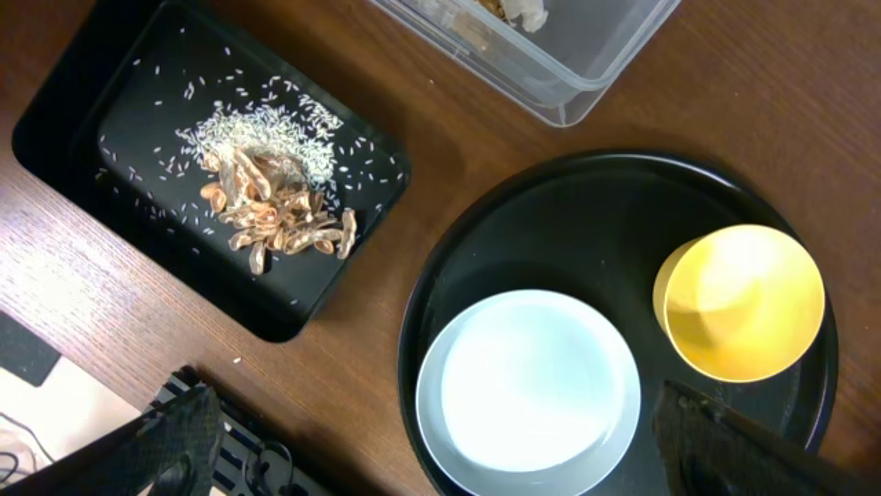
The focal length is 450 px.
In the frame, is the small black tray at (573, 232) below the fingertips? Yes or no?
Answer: No.
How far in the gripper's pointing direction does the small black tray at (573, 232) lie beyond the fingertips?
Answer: About 27.9 centimetres.
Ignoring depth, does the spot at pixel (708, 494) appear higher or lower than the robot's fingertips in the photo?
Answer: Lower.
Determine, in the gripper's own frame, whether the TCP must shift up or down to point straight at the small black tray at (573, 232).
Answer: Down.
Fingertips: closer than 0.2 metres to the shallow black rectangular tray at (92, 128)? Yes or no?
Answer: No.
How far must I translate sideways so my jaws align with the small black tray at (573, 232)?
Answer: 11.1 centimetres to the right.
